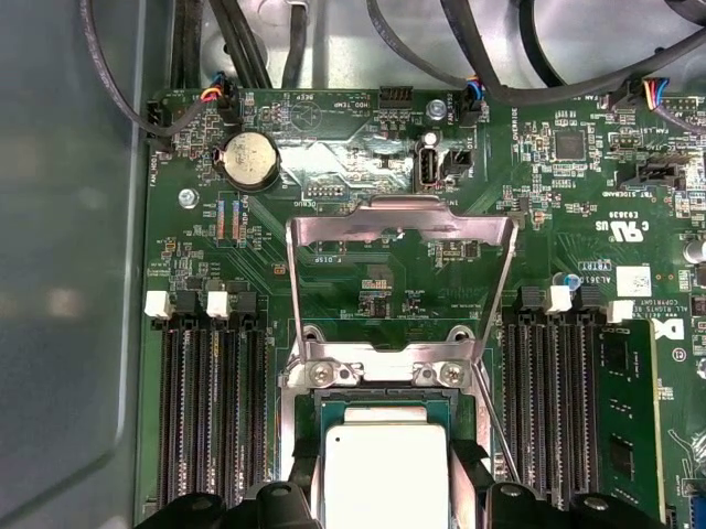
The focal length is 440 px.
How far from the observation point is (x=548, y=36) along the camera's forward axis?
0.186 metres

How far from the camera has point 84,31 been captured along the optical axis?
129 millimetres

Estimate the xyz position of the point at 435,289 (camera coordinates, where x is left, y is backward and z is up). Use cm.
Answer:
(-3.1, -16.4, -0.7)

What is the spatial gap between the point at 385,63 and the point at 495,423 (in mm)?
152

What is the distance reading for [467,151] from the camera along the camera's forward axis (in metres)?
0.158

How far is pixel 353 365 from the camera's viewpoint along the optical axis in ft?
0.505

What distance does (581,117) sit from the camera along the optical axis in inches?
6.69

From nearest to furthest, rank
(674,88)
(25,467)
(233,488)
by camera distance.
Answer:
(25,467) → (233,488) → (674,88)

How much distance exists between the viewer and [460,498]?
135mm

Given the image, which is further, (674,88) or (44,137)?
(674,88)

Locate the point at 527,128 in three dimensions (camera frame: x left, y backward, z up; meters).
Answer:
(-0.069, -0.169, 0.056)

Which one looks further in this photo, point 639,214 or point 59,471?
point 639,214

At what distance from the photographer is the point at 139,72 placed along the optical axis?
0.162m

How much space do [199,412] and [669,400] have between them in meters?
0.173

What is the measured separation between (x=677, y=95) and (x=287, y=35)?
0.162m

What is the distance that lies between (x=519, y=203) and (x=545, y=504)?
104 mm

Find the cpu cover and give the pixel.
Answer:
(402,216)

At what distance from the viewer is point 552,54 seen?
0.186 m
